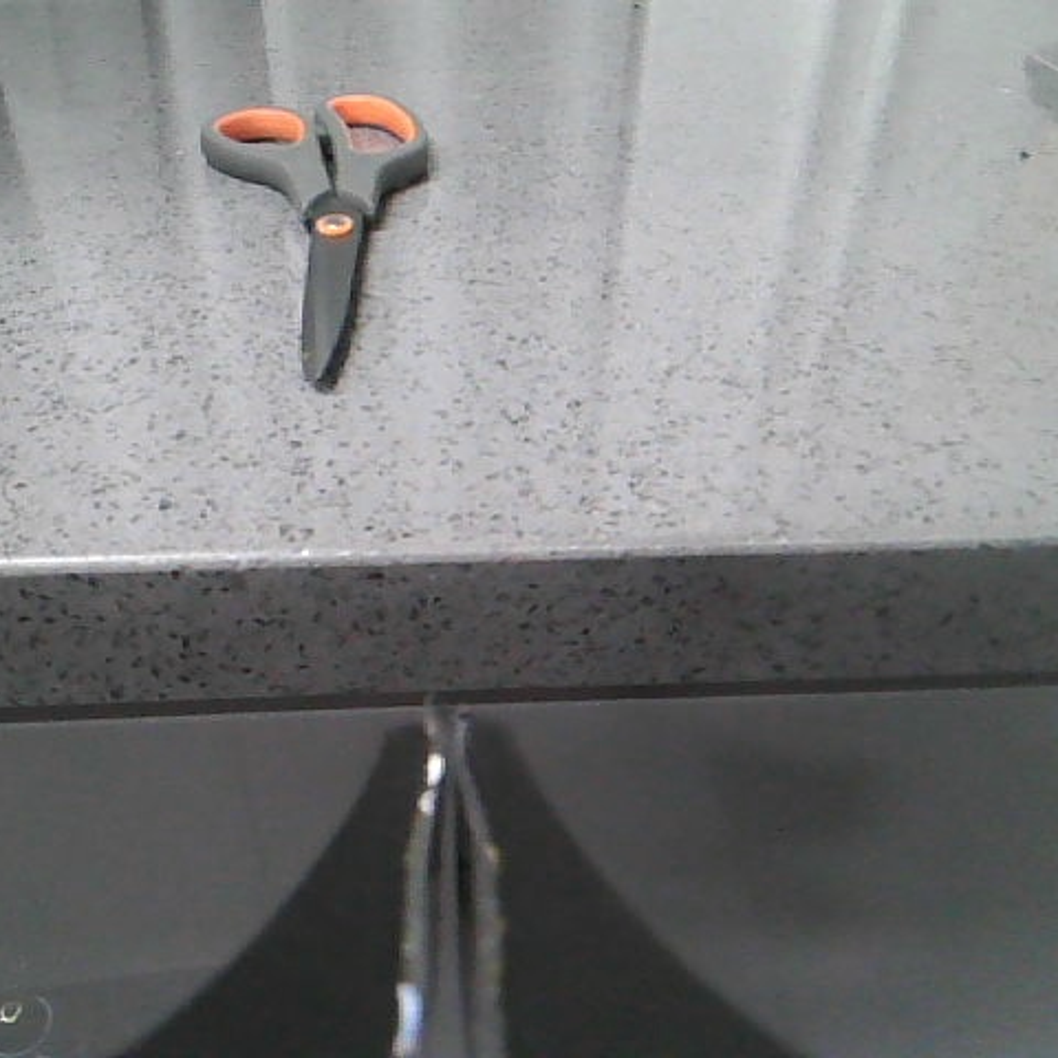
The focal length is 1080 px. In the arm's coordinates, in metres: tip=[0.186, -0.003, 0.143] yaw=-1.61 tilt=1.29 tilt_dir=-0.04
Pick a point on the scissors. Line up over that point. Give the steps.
Scissors: pixel (320, 164)
Spot straight below the gripper: (469, 999)
Error right in the image ≈ -0.037 m
Error up in the image ≈ 0.281 m
Image right, in the arm's axes = (cos(yaw), sin(yaw)) = (cos(-1.61), sin(-1.61)) = (-0.039, -0.999)
Image up, in the arm's axes = (-sin(yaw), cos(yaw)) = (0.999, -0.039)
Move = error right × image right + error up × image up = -0.037 × (-0.039, -0.999) + 0.281 × (0.999, -0.039) = (0.282, 0.026) m
Goal = tip + move = (0.186, -0.003) + (0.282, 0.026) = (0.468, 0.023) m
Distance to move = √(0.282² + 0.026²) = 0.283 m
Lined up before moving (within 0.02 m)? 0.283 ≥ 0.02, so no
